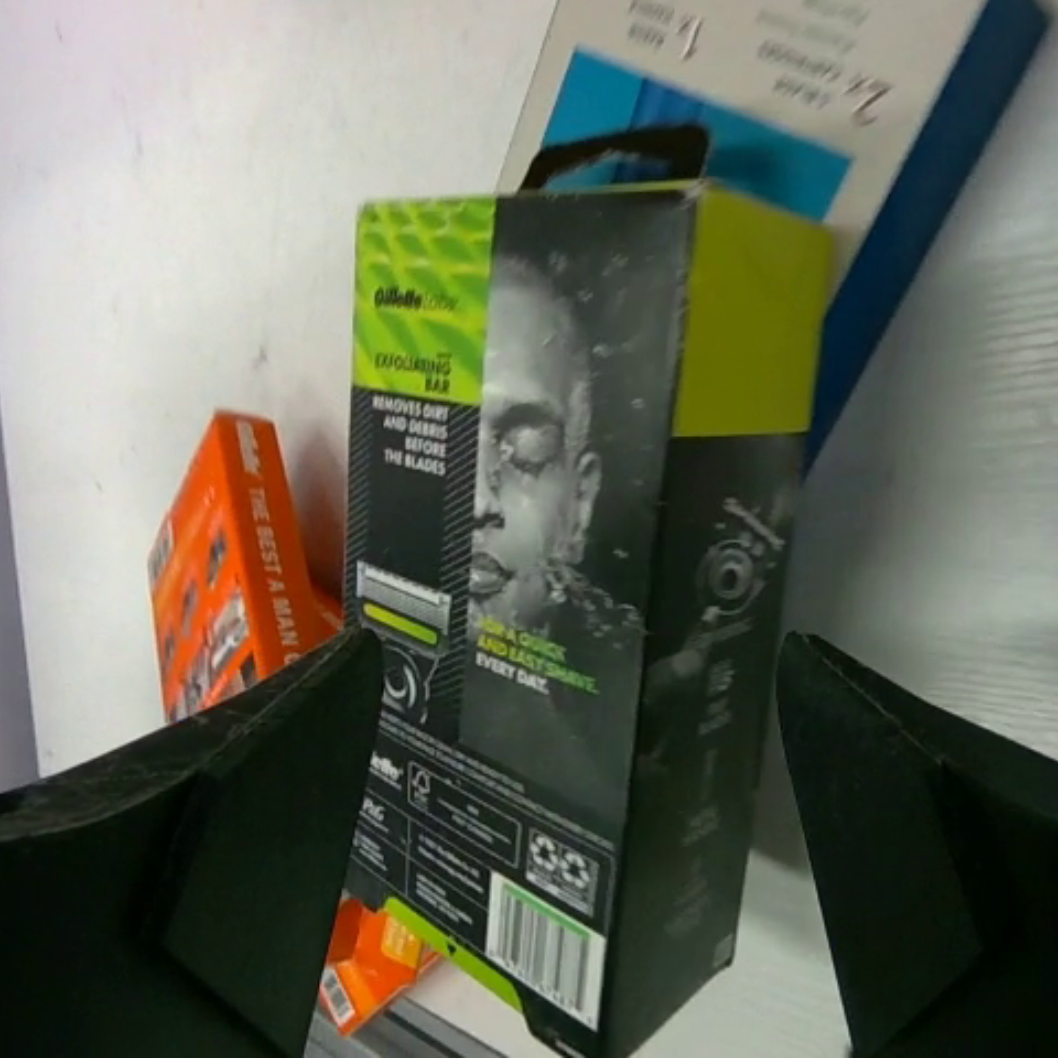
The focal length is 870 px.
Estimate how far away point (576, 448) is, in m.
0.17
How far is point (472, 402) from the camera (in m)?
0.18
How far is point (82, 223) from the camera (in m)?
0.53
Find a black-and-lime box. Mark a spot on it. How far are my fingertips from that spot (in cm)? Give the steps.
Where the fingertips would meet: pixel (562, 635), depth ≈ 14.9 cm
Black-and-lime box: pixel (587, 364), depth ≈ 16.2 cm
Forward = object depth − fingertip depth = 16.2 − 14.9 = 1.3 cm
Right of the fingertips ≈ 0.4 cm
Down from the fingertips ≈ -4.9 cm
Distance = √(forward² + right² + down²) = √(1.3² + 0.4² + (-4.9)²) = 5.1 cm
